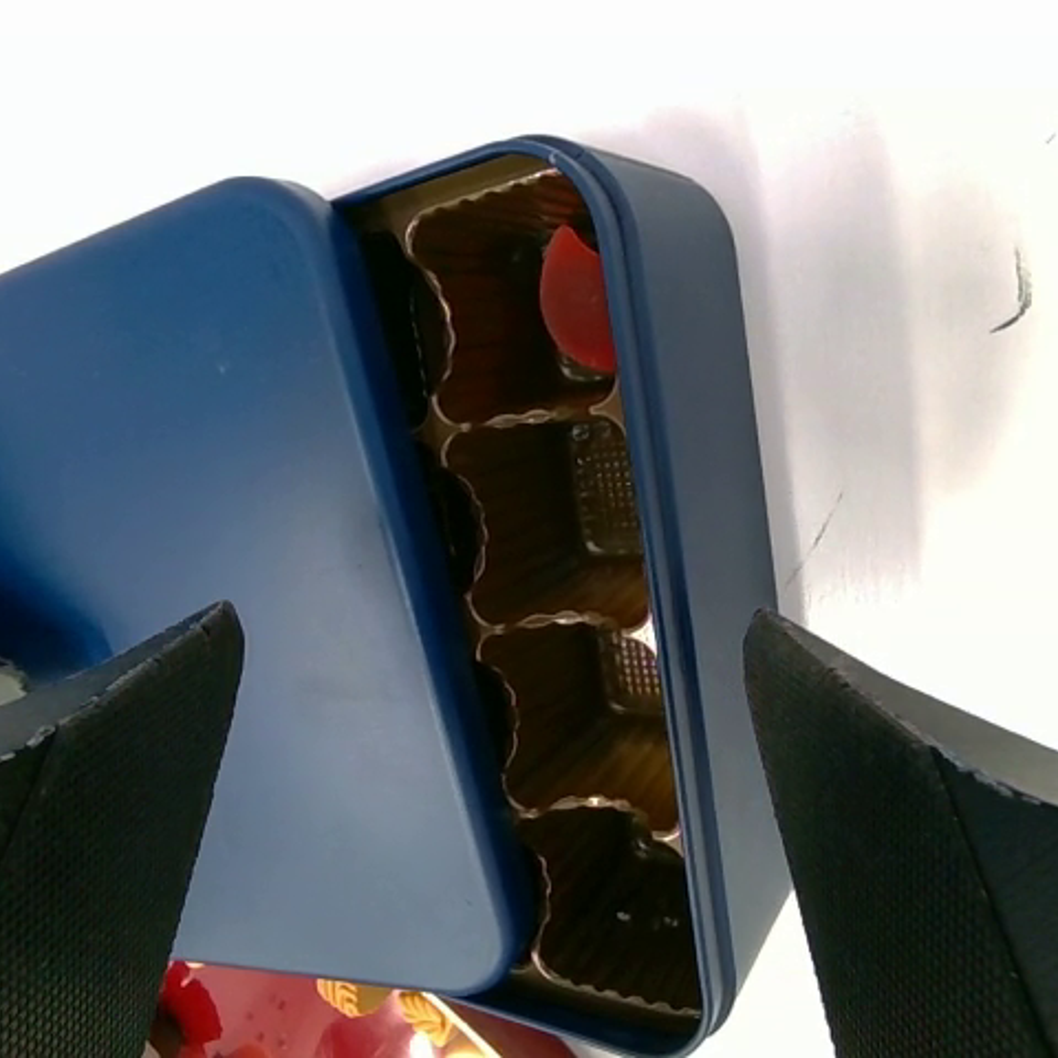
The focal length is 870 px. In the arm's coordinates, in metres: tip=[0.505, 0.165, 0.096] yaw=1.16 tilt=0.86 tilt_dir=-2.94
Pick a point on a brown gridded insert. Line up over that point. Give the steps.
Brown gridded insert: at (525, 430)
Going straight down, the gripper lands at: (600, 580)
Gap right in the picture ≈ -0.021 m
Gap up in the picture ≈ 0.030 m
Picture right, in the arm's axes = (cos(yaw), sin(yaw)) = (cos(1.16), sin(1.16)) = (0.399, 0.917)
Picture up, in the arm's axes = (-sin(yaw), cos(yaw)) = (-0.917, 0.399)
Move = gap right * picture right + gap up * picture up = -0.021 * (0.399, 0.917) + 0.030 * (-0.917, 0.399) = (-0.036, -0.007) m
New position = tip + move = (0.505, 0.165) + (-0.036, -0.007) = (0.469, 0.158) m
Distance to move = sqrt((-0.036)^2 + (-0.007)^2) = 0.037 m
Lined up before the move (within 0.02 m)? 0.037 >= 0.02, so no
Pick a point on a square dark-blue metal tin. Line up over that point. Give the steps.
Square dark-blue metal tin: at (274, 397)
Going straight down, the gripper lands at: (600, 580)
Gap right in the picture ≈ -0.052 m
Gap up in the picture ≈ 0.039 m
Picture right, in the arm's axes = (cos(yaw), sin(yaw)) = (cos(1.16), sin(1.16)) = (0.399, 0.917)
Picture up, in the arm's axes = (-sin(yaw), cos(yaw)) = (-0.917, 0.399)
Move = gap right * picture right + gap up * picture up = -0.052 * (0.399, 0.917) + 0.039 * (-0.917, 0.399) = (-0.057, -0.032) m
New position = tip + move = (0.505, 0.165) + (-0.057, -0.032) = (0.448, 0.133) m
Distance to move = sqrt((-0.057)^2 + (-0.032)^2) = 0.065 m
Lined up before the move (within 0.02 m)? 0.065 >= 0.02, so no
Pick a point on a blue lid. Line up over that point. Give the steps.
Blue lid: at (210, 331)
Going straight down, the gripper lands at: (600, 580)
Gap right in the picture ≈ -0.066 m
Gap up in the picture ≈ 0.051 m
Picture right, in the arm's axes = (cos(yaw), sin(yaw)) = (cos(1.16), sin(1.16)) = (0.399, 0.917)
Picture up, in the arm's axes = (-sin(yaw), cos(yaw)) = (-0.917, 0.399)
Move = gap right * picture right + gap up * picture up = -0.066 * (0.399, 0.917) + 0.051 * (-0.917, 0.399) = (-0.073, -0.040) m
New position = tip + move = (0.505, 0.165) + (-0.073, -0.040) = (0.432, 0.125) m
Distance to move = sqrt((-0.073)^2 + (-0.040)^2) = 0.083 m
Lined up before the move (within 0.02 m)? 0.083 >= 0.02, so no
